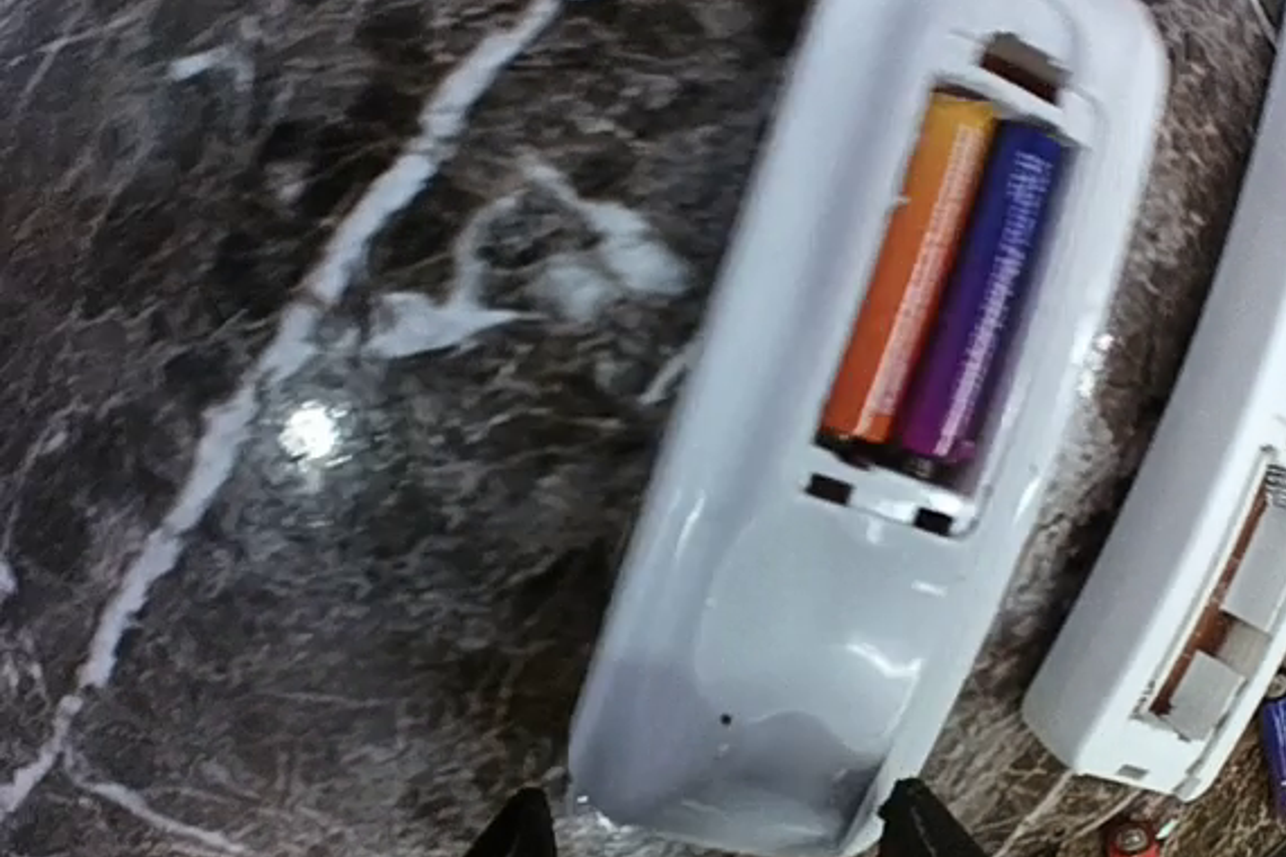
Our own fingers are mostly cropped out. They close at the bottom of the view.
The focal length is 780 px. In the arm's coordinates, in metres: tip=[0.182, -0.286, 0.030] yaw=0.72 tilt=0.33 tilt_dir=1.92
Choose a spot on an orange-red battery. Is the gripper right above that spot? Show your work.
Orange-red battery: at (1131, 837)
Going straight down, the gripper lands at: (721, 821)
Error right in the picture ~ 0.082 m
Error up in the picture ~ -0.032 m
Picture right, in the arm's axes = (cos(yaw), sin(yaw)) = (cos(0.72), sin(0.72)) = (0.752, 0.659)
Picture up, in the arm's axes = (-sin(yaw), cos(yaw)) = (-0.659, 0.752)
Move = error right * picture right + error up * picture up = 0.082 * (0.752, 0.659) + (-0.032) * (-0.659, 0.752) = (0.083, 0.030) m
Target = tip + move = (0.182, -0.286) + (0.083, 0.030) = (0.265, -0.256) m
Length of the move = sqrt(0.083**2 + 0.030**2) = 0.088 m
Lined up (within 0.02 m)? 0.088 >= 0.02, so no
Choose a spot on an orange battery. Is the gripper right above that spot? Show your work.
Orange battery: at (944, 170)
Going straight down, the gripper lands at: (721, 821)
Error right in the picture ~ 0.027 m
Error up in the picture ~ 0.082 m
Picture right, in the arm's axes = (cos(yaw), sin(yaw)) = (cos(0.72), sin(0.72)) = (0.752, 0.659)
Picture up, in the arm's axes = (-sin(yaw), cos(yaw)) = (-0.659, 0.752)
Move = error right * picture right + error up * picture up = 0.027 * (0.752, 0.659) + 0.082 * (-0.659, 0.752) = (-0.034, 0.079) m
Target = tip + move = (0.182, -0.286) + (-0.034, 0.079) = (0.148, -0.207) m
Length of the move = sqrt((-0.034)**2 + 0.079**2) = 0.086 m
Lined up (within 0.02 m)? 0.086 >= 0.02, so no
